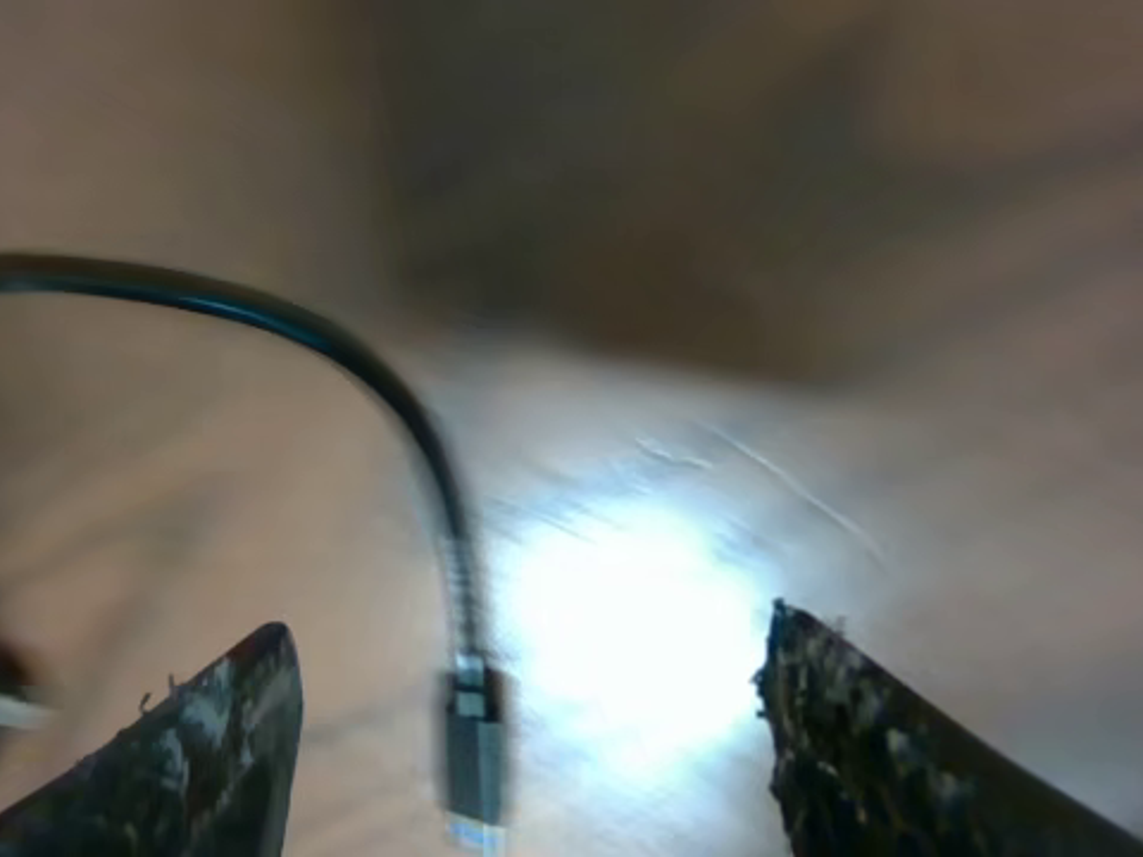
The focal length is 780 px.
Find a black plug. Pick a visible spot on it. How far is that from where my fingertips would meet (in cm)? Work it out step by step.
Where the fingertips would meet: at (512, 708), depth: about 9.5 cm
Black plug: at (477, 772), depth: about 17.3 cm
Ahead = object depth - fingertip depth = 17.3 - 9.5 = 7.8 cm
Right of the fingertips: about -0.8 cm
Down from the fingertips: about 4.3 cm
Total distance = sqrt(ahead^2 + right^2 + down^2) = sqrt(7.8^2 + (-0.8)^2 + 4.3^2) = 8.9 cm
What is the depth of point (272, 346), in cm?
15.6
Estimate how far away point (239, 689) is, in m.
0.082
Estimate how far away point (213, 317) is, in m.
0.156
